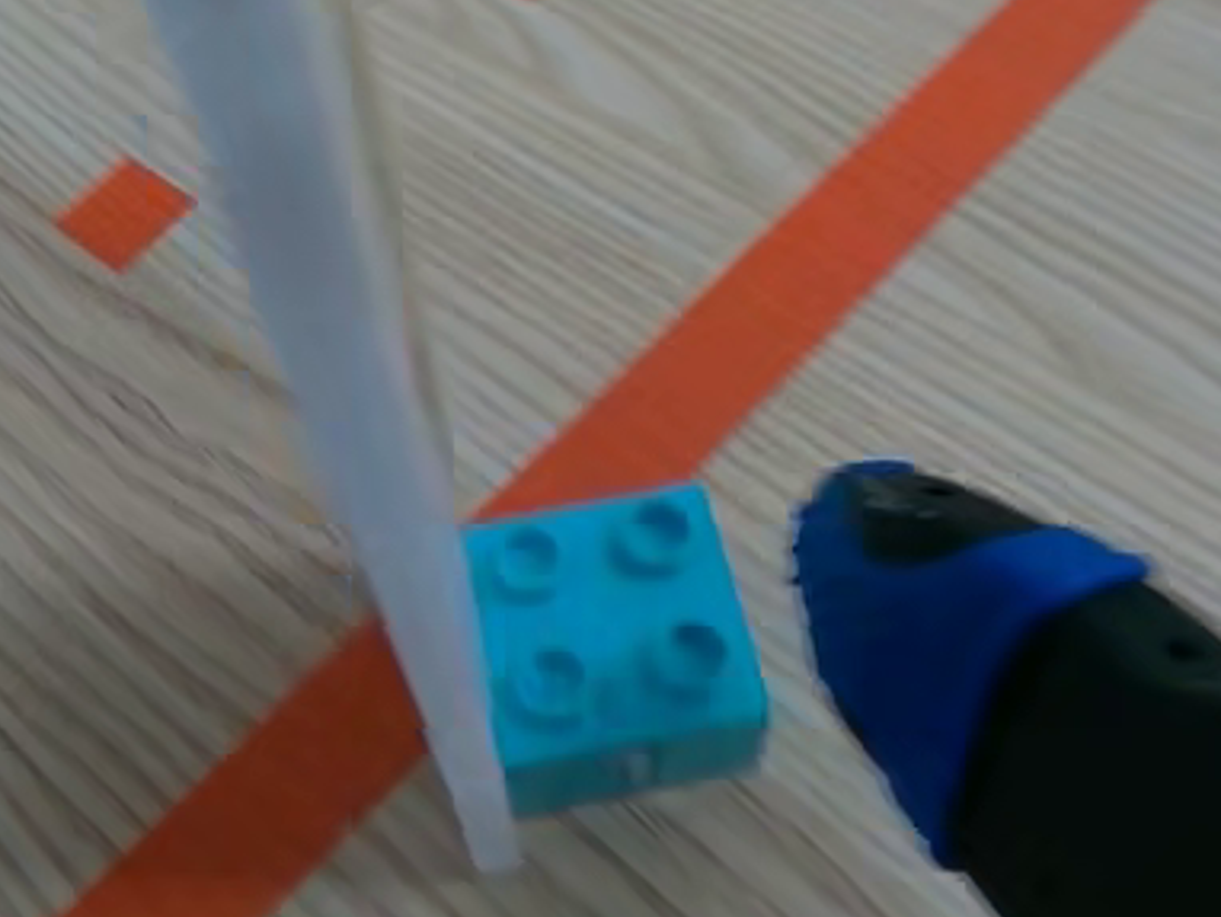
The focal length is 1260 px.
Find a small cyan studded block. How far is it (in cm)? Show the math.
Location: (615, 634)
Edge pixels: (588, 502), (645, 787)
Size in pixels = sqrt((645 - 588)^2 + (787 - 502)^2) = 291 px
True size ≈ 3.4 cm
Depth = focal length * true size / size in pixels = 1260 * 3.4 / 291 = 14.7 cm
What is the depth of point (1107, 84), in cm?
20.7
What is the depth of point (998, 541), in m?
0.095
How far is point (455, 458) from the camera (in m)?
0.187
